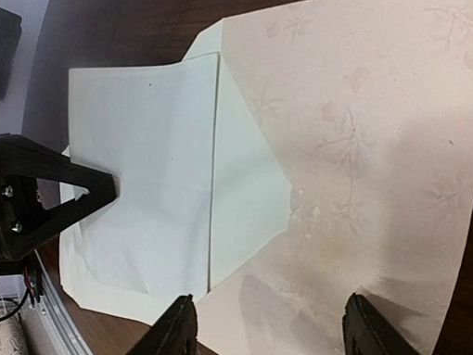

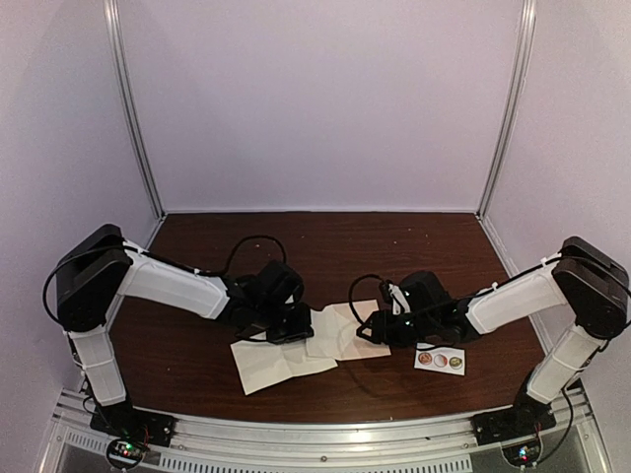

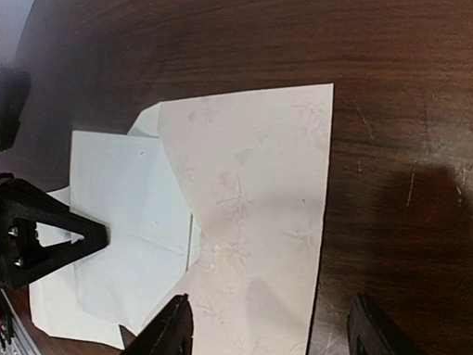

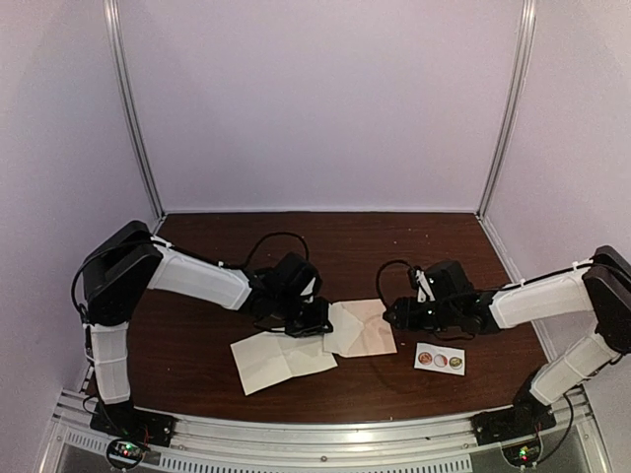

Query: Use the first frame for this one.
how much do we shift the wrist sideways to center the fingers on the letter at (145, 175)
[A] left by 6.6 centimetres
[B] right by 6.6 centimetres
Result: A
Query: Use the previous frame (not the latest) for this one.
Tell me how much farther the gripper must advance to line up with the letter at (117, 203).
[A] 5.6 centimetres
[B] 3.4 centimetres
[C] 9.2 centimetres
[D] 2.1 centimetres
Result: C
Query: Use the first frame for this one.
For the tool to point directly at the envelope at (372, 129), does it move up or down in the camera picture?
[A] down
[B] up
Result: B
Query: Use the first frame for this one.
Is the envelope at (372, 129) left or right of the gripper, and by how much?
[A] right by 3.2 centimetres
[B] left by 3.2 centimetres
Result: A
